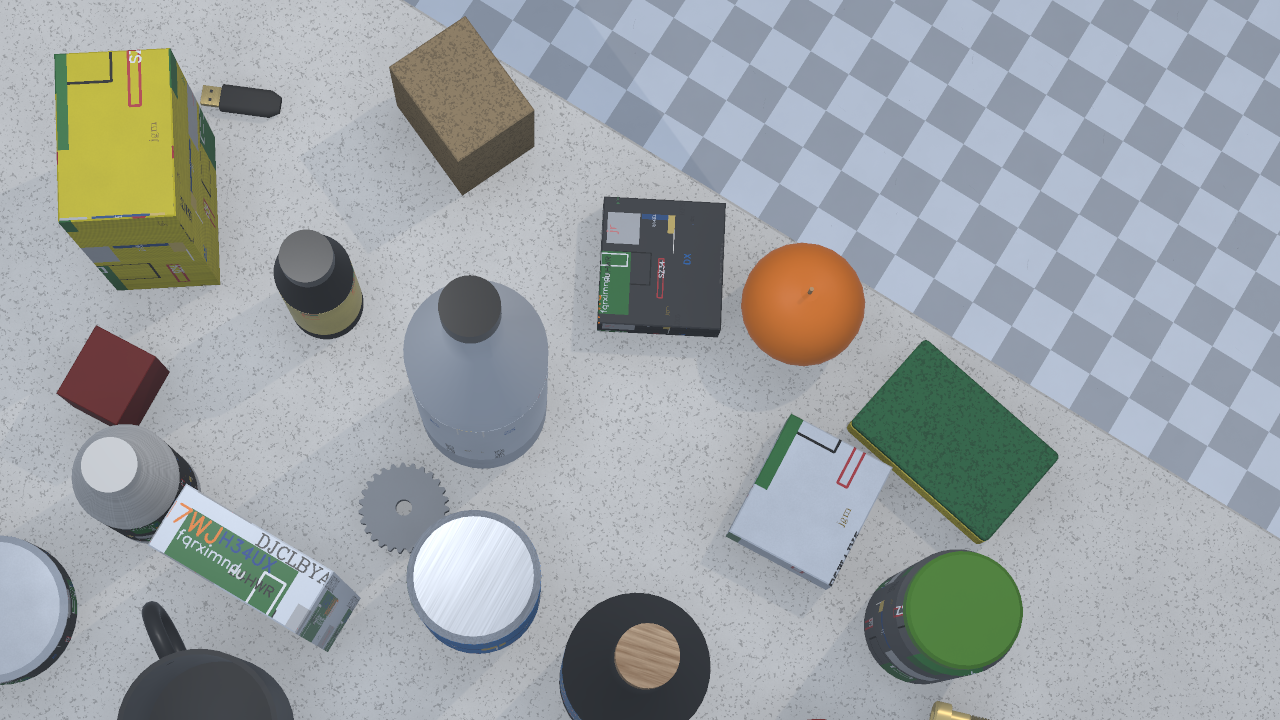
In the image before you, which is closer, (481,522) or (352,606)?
(481,522)

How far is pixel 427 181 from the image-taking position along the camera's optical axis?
139.4 cm

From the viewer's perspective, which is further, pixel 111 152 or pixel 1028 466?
pixel 1028 466

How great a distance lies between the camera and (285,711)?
50.90 inches

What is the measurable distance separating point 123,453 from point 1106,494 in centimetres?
58.5

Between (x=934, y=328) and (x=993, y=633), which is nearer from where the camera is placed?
(x=993, y=633)

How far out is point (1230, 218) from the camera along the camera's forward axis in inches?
93.79

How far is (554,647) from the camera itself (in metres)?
1.346

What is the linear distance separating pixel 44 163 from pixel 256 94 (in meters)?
0.136

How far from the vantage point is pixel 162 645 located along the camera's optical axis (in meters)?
1.258

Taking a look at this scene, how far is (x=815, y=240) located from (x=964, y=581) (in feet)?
3.830

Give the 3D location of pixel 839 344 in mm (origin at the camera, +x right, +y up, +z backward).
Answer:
(118, 9, -1337)

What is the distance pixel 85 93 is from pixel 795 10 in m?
1.294

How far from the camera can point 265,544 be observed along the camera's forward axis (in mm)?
1166

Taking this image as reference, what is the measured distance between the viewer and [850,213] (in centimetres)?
236.5

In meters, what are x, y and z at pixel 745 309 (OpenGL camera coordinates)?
(0.063, 0.030, -1.345)

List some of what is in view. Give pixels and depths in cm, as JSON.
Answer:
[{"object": "box", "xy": [463, 105], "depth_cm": 132.0}, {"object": "bottle", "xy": [478, 371], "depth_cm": 114.1}]

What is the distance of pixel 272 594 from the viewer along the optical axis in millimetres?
1161
